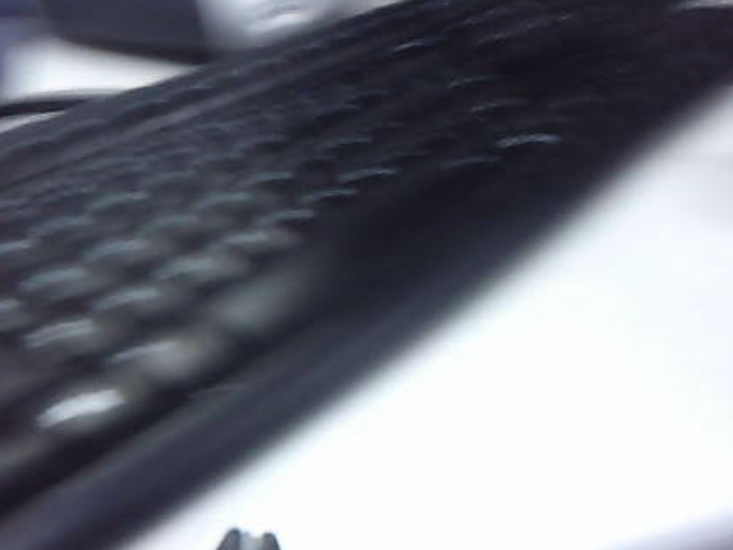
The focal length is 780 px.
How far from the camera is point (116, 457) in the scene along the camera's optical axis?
0.17 meters

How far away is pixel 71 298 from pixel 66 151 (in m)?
0.07

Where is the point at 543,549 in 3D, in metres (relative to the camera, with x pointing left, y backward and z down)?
(-0.040, -0.185, 0.062)

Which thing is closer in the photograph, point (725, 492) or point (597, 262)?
point (725, 492)

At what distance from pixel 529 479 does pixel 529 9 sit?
0.881 ft

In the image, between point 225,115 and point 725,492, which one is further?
point 225,115

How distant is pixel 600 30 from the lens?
376 millimetres

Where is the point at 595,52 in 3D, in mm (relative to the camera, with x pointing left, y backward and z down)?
(-103, -355, -100)

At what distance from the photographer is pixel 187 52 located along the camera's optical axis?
0.35 meters

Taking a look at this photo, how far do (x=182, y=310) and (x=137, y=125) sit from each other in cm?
9.5

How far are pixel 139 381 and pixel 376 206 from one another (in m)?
0.10

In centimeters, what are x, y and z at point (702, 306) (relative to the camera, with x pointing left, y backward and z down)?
(-11.0, -26.4, 1.0)

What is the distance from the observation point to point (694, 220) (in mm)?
306

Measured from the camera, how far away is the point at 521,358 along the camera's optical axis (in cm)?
23.1

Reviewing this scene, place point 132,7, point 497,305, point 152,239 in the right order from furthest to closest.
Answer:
point 132,7
point 497,305
point 152,239

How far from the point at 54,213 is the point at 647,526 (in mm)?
177

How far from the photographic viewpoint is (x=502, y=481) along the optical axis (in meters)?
0.20

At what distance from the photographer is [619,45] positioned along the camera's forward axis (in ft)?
1.19

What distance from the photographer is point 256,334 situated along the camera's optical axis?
0.20 m

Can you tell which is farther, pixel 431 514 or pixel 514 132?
pixel 514 132

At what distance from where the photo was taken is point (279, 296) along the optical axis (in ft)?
0.68

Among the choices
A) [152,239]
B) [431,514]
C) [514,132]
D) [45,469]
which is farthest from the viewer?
[514,132]

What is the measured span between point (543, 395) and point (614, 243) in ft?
0.29
